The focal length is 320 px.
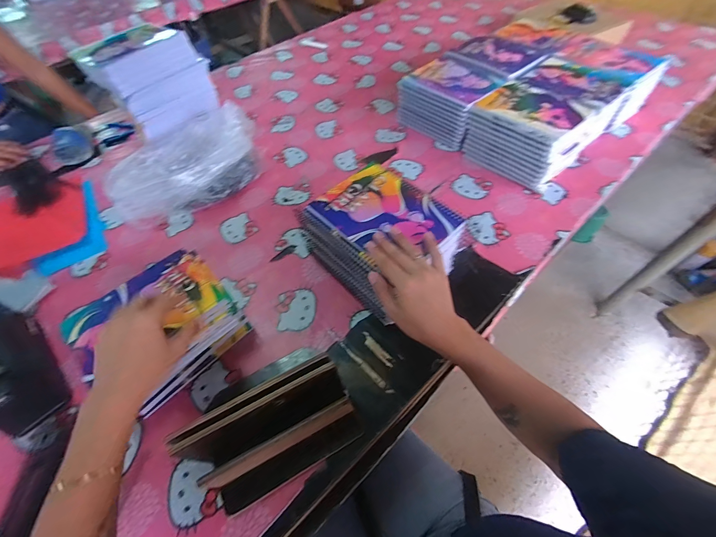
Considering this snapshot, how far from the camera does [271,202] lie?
721mm

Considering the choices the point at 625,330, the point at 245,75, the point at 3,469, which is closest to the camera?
the point at 3,469

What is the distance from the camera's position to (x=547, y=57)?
0.794 metres

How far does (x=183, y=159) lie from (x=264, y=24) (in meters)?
2.194

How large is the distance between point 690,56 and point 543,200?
1092 millimetres

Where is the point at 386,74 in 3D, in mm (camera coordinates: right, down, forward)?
(95, -647, 1051)

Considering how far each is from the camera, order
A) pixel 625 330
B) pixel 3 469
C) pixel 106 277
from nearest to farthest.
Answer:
pixel 3 469 < pixel 106 277 < pixel 625 330

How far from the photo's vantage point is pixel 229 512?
39.6 centimetres

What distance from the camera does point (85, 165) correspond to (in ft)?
2.795

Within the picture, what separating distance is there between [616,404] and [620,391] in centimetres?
7.0

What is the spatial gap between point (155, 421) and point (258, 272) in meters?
0.284

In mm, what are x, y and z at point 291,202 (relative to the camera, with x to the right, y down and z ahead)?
(-152, -152, 722)

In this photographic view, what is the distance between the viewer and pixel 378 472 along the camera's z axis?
23.04 inches

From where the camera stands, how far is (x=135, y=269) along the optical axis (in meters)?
0.638

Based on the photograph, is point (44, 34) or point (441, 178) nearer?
point (441, 178)

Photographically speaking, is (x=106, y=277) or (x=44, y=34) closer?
(x=106, y=277)

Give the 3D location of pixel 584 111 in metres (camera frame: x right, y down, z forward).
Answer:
(0.476, -0.329, 0.662)

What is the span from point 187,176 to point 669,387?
1.845m

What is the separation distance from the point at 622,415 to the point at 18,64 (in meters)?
2.493

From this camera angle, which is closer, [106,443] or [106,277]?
[106,443]

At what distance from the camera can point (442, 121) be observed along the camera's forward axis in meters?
0.767

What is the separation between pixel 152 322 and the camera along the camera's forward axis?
35.6 cm

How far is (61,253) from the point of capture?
0.665 m
